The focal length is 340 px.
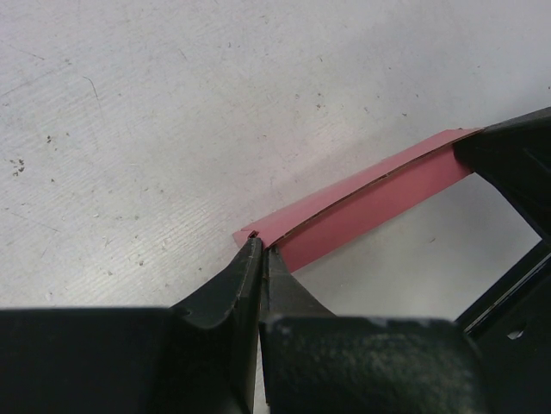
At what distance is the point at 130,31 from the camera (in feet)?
0.807

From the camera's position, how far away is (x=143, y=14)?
250mm

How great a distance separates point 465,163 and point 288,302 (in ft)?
0.467

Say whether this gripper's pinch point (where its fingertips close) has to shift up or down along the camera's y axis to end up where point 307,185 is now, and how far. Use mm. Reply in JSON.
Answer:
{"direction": "up", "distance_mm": 36}

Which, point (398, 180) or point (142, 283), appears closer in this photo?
point (398, 180)

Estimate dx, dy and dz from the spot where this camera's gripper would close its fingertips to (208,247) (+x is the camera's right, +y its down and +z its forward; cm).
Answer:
(-3.9, 0.8, 8.2)

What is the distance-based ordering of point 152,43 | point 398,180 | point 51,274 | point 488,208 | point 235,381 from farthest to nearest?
point 488,208 → point 152,43 → point 51,274 → point 398,180 → point 235,381

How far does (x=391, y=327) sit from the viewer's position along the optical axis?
0.032 meters

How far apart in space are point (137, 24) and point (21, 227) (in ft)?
0.537

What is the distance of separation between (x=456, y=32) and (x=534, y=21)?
0.261 ft

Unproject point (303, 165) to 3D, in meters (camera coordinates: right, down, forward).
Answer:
(0.022, -0.034, 0.250)

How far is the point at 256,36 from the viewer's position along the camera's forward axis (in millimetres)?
261

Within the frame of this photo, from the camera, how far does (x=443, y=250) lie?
0.256 metres

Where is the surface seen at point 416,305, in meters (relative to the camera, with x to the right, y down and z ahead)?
(0.104, 0.069, 0.246)

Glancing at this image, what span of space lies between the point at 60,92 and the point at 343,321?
26.8cm

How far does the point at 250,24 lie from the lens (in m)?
0.261

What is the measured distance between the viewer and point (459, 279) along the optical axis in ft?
0.836

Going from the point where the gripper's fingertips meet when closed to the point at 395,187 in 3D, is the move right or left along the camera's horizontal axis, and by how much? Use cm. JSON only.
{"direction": "right", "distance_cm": 6.6}

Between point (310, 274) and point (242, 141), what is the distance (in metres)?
0.107

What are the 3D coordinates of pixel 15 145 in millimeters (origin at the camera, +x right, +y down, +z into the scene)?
(-172, -43, 222)

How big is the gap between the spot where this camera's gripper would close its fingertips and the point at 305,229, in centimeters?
2.3

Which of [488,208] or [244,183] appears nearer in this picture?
[244,183]

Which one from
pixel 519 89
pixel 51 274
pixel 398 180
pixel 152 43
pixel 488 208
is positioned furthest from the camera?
pixel 519 89

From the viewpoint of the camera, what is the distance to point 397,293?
0.806 feet

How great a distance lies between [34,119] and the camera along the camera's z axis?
0.744 ft

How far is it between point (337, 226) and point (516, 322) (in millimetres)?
198
